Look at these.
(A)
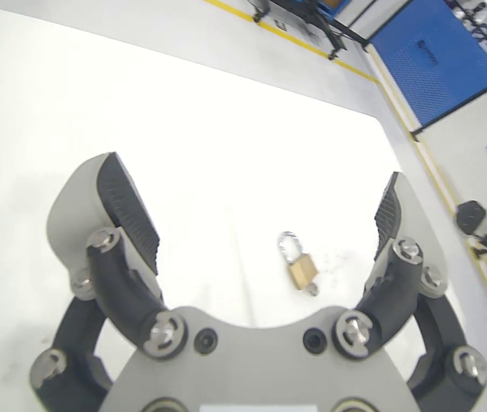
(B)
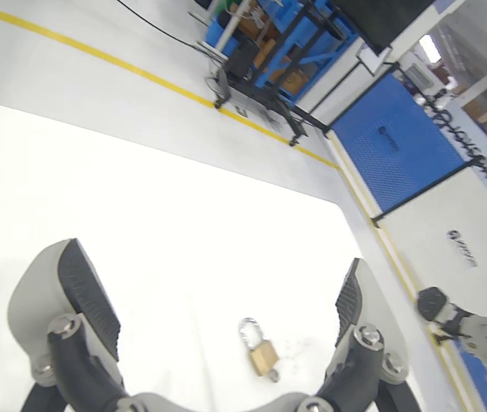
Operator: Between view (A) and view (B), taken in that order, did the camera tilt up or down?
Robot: up
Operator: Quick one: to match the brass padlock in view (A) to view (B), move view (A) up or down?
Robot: down
